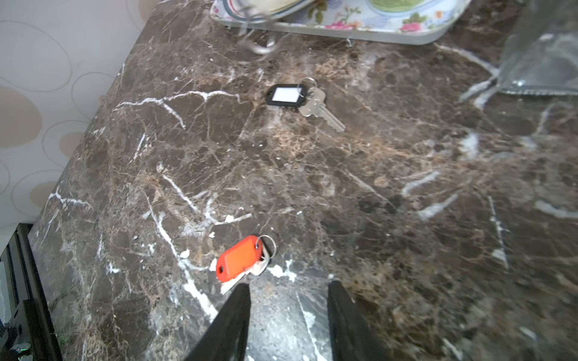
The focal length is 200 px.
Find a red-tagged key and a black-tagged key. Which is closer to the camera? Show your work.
Red-tagged key: pixel (241, 258), depth ≈ 15.9 cm
Black-tagged key: pixel (284, 95), depth ≈ 19.5 cm
Compare the depths: 15.9 < 19.5
Closer: red-tagged key
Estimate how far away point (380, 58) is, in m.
0.165
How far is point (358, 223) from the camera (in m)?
0.136
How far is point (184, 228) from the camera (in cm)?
20.5
